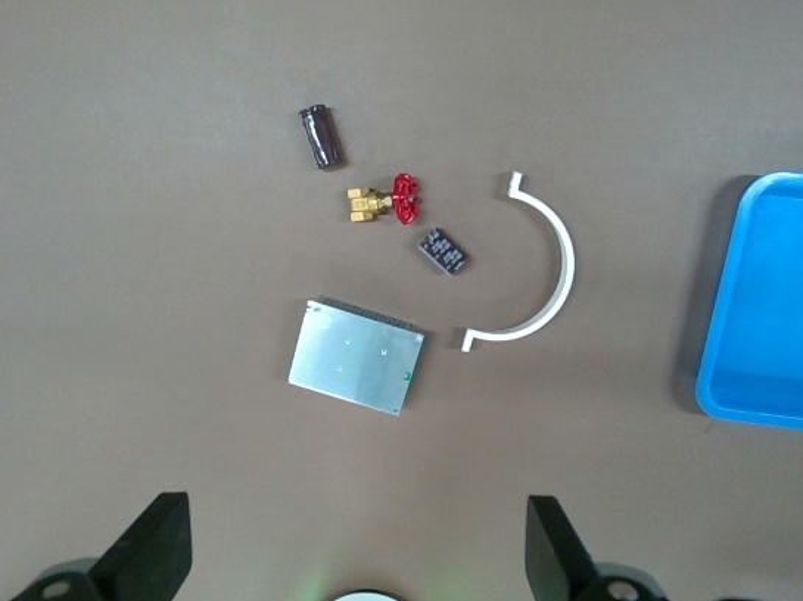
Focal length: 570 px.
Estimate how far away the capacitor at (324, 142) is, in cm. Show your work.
Real size ≈ 6.7 cm
Edge pixels: (312, 105), (334, 169)
Size in pixels = sqrt((334 - 312)^2 + (169 - 105)^2) = 68 px
Distance from the camera = focal length * real size / size in pixels = 570 * 6.7 / 68 = 56.2 cm
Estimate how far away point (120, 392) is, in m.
0.696
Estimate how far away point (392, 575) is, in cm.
72.2
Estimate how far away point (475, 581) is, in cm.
71.5
